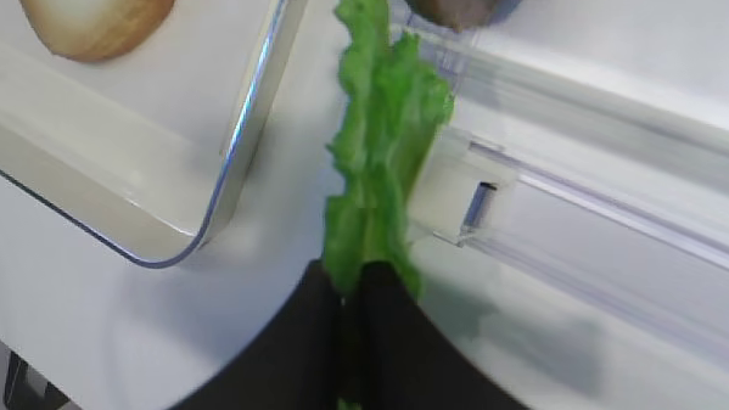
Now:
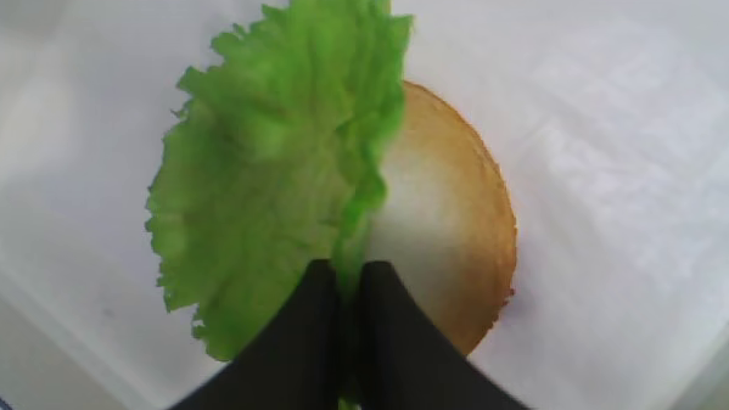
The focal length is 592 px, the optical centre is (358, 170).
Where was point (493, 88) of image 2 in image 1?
out of view
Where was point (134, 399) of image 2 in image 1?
[22, 126]
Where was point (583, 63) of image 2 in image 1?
out of view
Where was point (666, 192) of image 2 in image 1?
out of view
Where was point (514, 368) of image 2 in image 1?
[206, 8]
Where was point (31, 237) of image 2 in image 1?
out of view
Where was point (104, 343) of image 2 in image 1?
[2, 97]
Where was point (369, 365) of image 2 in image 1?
on the gripper
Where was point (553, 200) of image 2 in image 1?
out of view
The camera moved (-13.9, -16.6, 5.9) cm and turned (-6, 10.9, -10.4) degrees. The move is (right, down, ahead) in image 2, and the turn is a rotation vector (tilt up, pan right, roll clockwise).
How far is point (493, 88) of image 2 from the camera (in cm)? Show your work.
Match in image 1: out of view, so can't triangulate
Depth by eye ≈ 17.1 cm
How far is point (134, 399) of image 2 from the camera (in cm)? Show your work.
Match in image 1: (22, 126)
Lens distortion: small
Without the rotation = (22, 126) rotated by (6, -10.9, 10.4) degrees = (-133, -29)
Shift in y = -29 - 399 = -428 px
Pixels from centre = -29 - 170 = -199 px
Depth = (focal length · move down - pixels from centre · move ahead) / shift = (592 · (-16.6) - (-199) · 5.9) / (-428) = (-9827.2 - (-1174.1)) / (-428) = -8653.1 / (-428) = 20.2 cm
